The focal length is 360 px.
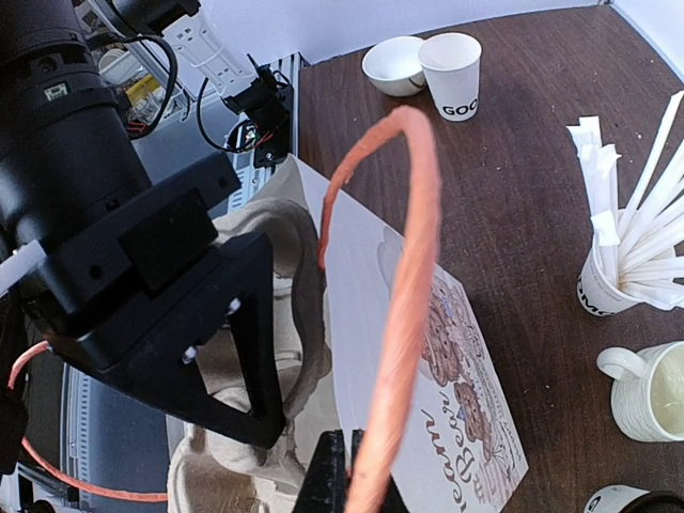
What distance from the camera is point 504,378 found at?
34.8cm

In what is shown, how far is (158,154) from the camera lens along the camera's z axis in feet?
2.40

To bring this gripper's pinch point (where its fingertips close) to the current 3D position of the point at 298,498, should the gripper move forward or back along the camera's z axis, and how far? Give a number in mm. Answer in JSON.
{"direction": "back", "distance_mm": 31}

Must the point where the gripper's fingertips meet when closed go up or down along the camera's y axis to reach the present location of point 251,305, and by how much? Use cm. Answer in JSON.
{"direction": "up", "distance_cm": 3.8}

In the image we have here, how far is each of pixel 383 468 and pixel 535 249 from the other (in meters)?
0.39

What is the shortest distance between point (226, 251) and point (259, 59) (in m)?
0.77

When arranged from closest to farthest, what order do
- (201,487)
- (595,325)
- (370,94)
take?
(201,487), (595,325), (370,94)

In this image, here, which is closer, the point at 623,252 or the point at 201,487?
the point at 201,487

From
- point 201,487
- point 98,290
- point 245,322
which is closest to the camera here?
point 98,290

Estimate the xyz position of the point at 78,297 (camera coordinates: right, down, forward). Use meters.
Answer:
(-0.064, 0.010, 0.069)

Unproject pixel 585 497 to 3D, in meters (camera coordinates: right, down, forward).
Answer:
(0.249, 0.255, 0.263)

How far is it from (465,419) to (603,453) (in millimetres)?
259

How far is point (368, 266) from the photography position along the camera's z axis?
0.16 metres

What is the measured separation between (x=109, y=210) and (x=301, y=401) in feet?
0.31

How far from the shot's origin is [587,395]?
0.31m

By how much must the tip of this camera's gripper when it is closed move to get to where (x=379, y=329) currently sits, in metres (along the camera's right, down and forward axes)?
(0.011, -0.024, 0.053)

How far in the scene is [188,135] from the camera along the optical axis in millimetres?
714

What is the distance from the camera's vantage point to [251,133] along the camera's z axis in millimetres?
636

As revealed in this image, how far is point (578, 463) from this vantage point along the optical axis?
0.28 metres

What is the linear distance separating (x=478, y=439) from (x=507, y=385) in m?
0.20

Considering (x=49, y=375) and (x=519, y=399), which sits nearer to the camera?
(x=519, y=399)

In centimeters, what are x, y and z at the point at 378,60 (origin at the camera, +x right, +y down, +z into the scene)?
(5.1, -31.7, 53.6)

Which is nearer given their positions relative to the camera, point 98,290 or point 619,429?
point 98,290

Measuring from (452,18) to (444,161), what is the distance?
396mm

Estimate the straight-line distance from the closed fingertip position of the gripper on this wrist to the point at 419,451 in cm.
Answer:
5.0

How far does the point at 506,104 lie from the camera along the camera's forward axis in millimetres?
484

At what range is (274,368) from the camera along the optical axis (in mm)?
124
